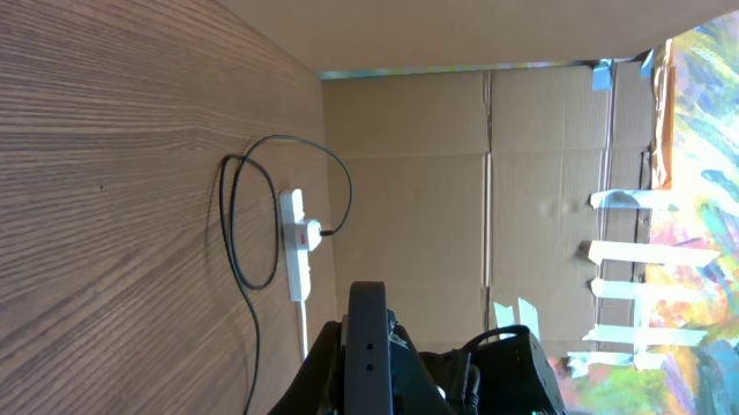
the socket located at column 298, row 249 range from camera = 65.1 centimeters
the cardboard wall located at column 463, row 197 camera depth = 101.4 centimeters
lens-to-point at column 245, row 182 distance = 51.2 centimeters
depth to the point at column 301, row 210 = 67.7 centimeters
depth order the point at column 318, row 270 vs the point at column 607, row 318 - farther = the point at column 607, row 318
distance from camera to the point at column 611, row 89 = 92.2 centimeters
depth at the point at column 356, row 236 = 105.8 centimeters
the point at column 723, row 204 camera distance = 95.3 centimeters
